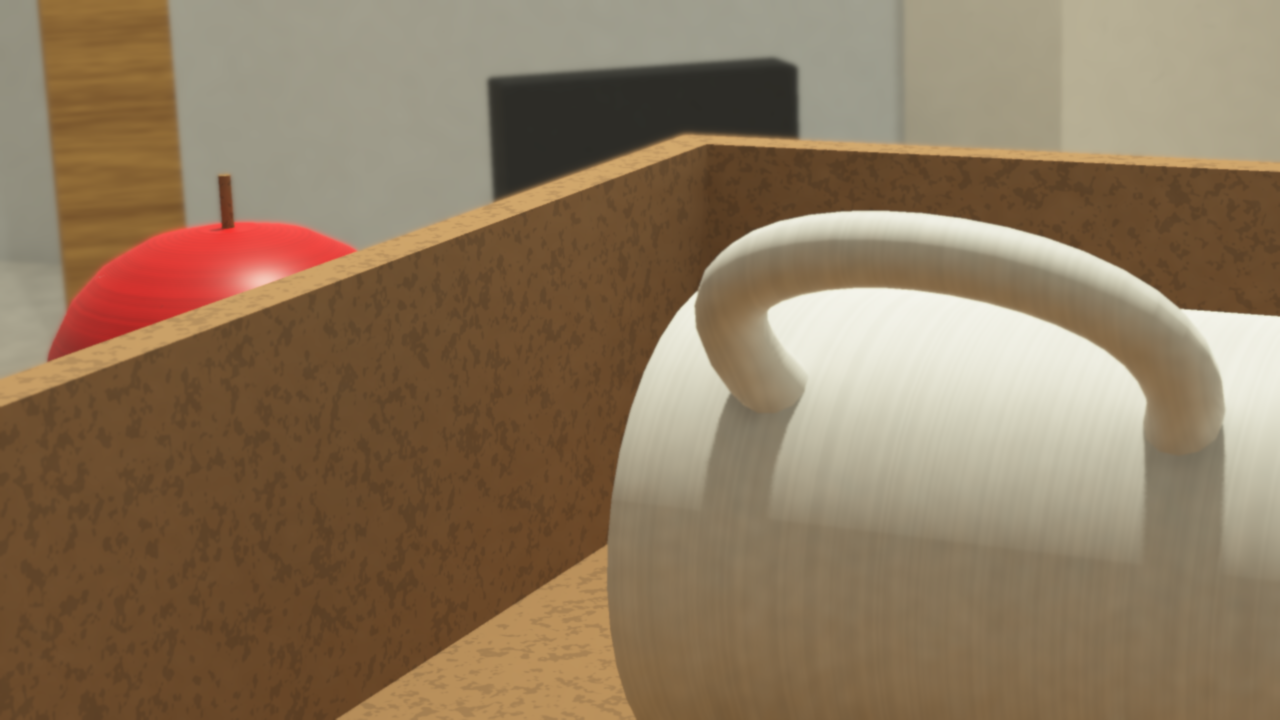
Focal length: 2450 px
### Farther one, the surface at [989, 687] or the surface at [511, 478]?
Out of the surface at [989, 687] and the surface at [511, 478], the one further from the camera is the surface at [511, 478].

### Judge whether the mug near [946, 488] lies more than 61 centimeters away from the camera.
No.

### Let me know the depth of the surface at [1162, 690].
The camera is separated from the surface at [1162, 690] by 31.4 centimeters.

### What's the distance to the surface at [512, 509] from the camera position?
The surface at [512, 509] lies at roughly 45.1 centimeters from the camera.

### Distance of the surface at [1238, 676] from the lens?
From the lens, the surface at [1238, 676] is about 30.8 centimeters away.

